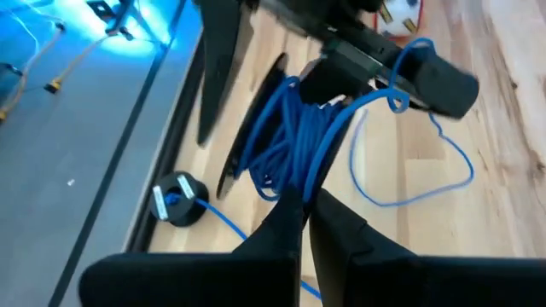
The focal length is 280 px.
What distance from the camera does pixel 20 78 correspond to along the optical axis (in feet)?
8.260

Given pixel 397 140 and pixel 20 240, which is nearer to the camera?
pixel 397 140

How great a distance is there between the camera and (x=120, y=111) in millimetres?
1884

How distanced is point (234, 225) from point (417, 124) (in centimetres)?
26.3

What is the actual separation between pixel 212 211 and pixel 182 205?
0.040 metres

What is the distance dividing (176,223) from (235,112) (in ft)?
0.623

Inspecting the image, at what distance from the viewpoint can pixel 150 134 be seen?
5.561 feet

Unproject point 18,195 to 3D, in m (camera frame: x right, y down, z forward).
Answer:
(-1.652, 0.253, 1.756)

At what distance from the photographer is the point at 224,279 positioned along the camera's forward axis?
3.5 centimetres

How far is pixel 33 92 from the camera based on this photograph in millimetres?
2330

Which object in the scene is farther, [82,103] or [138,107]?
[82,103]

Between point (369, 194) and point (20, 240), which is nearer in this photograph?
point (369, 194)

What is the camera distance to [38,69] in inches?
98.03

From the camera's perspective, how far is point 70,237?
147.7 centimetres

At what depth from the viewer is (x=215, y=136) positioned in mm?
429

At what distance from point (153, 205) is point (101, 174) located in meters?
1.560

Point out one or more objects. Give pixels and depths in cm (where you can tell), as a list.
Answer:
- cord [397, 62]
- black round puck [178, 203]: 34.8 cm

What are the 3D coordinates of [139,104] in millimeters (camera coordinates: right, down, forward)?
(-922, -352, 1863)
